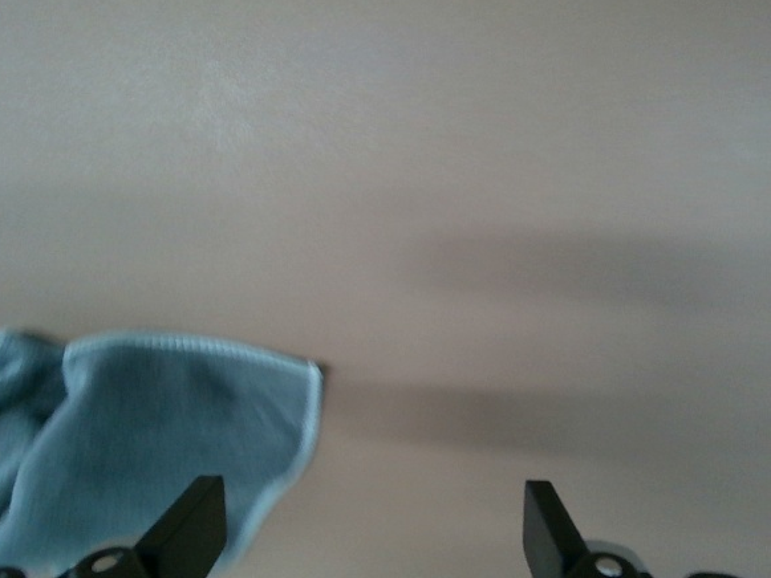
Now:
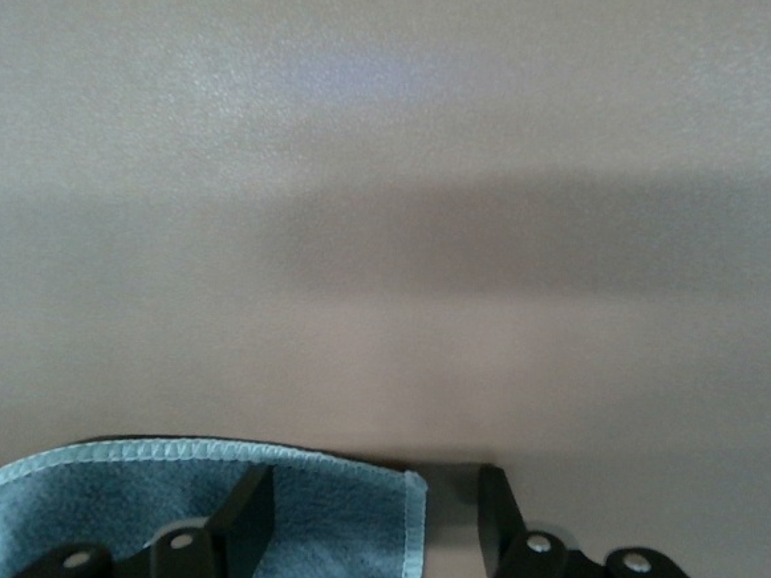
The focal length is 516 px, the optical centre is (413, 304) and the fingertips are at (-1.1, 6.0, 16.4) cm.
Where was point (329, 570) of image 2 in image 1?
[261, 418]
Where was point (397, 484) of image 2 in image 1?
[304, 372]
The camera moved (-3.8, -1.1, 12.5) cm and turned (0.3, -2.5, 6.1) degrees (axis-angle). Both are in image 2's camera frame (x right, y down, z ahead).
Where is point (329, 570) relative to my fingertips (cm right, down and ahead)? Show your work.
In image 1: (261, 418)
Lens distortion: small
Corrected for the turn = (261, 418) rotated by (-0.3, 2.5, -6.1) degrees = (298, 434)
Disparity in y = 434 - 570 = -136 px
Pixels from centre = 434 - 304 = 130 px
Depth = (focal length * move down - pixels from centre * move ahead) / disparity = (516 * (-1.1) - 130 * 12.5) / (-136) = (-567.6 - 1625) / (-136) = -2192.6 / (-136) = 16.1 cm
Right of the camera = (x - centre x) * depth / focal length = (329 - 413) * 16.1 / 516 = -2.6 cm
Down from the camera = (y - centre y) * depth / focal length = (570 - 304) * 16.1 / 516 = 8.3 cm
From the fingertips = (right, down, depth) - fingertips = (-2.6, 8.3, 16.1) - (-1.1, 6.0, 16.4) = (-1.5, 2.3, -0.3) cm
Between the fingers? no
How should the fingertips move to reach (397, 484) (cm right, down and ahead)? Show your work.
In image 1: (304, 372)
Lens distortion: small
Corrected for the turn = (304, 372) rotated by (-0.3, 2.5, -6.1) degrees = (335, 384)
Disparity in y = 384 - 484 = -100 px
Pixels from centre = 384 - 304 = 80 px
Depth = (focal length * move down - pixels from centre * move ahead) / disparity = (516 * (-1.1) - 80 * 12.5) / (-100) = (-567.6 - 1000) / (-100) = -1567.6 / (-100) = 15.7 cm
Right of the camera = (x - centre x) * depth / focal length = (397 - 413) * 15.7 / 516 = -0.5 cm
Down from the camera = (y - centre y) * depth / focal length = (484 - 304) * 15.7 / 516 = 5.5 cm
From the fingertips = (right, down, depth) - fingertips = (-0.5, 5.5, 15.7) - (-1.1, 6.0, 16.4) = (0.6, -0.5, -0.7) cm
Between the fingers? yes
